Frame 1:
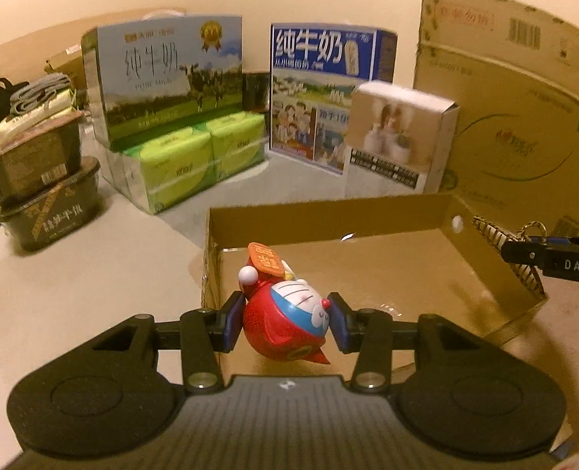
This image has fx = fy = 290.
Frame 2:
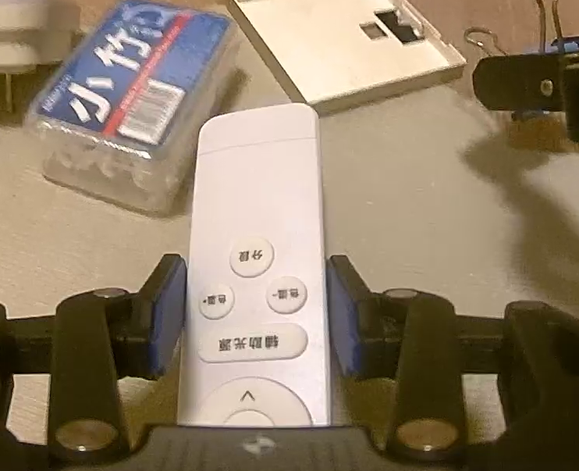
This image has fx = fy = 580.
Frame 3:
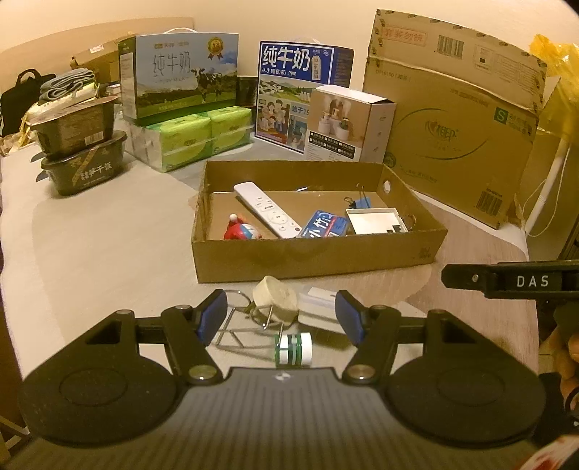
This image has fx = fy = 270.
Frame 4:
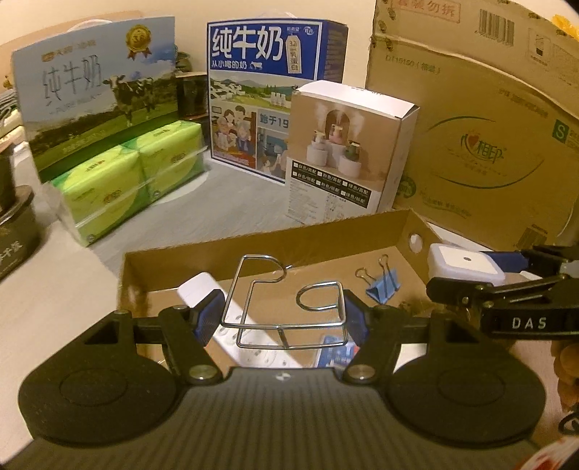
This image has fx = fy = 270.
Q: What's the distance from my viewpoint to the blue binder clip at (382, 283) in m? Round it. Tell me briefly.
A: It's 0.28 m away.
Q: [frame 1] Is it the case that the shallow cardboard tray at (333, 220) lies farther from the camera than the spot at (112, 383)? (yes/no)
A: yes
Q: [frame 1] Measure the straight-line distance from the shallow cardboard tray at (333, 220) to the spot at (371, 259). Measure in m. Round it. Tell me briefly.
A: Close to 0.07 m.
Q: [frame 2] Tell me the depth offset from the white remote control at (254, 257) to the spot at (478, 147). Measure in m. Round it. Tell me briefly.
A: About 0.09 m.
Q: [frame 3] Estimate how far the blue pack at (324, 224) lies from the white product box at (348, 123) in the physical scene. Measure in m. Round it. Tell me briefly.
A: The distance is about 0.22 m.
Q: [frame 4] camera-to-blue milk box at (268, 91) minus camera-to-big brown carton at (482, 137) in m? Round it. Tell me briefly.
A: By about 0.08 m.
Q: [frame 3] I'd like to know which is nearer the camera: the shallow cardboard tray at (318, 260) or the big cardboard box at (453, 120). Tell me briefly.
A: The shallow cardboard tray, it seems.
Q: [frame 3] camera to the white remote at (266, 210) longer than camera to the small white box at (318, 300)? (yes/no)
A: yes
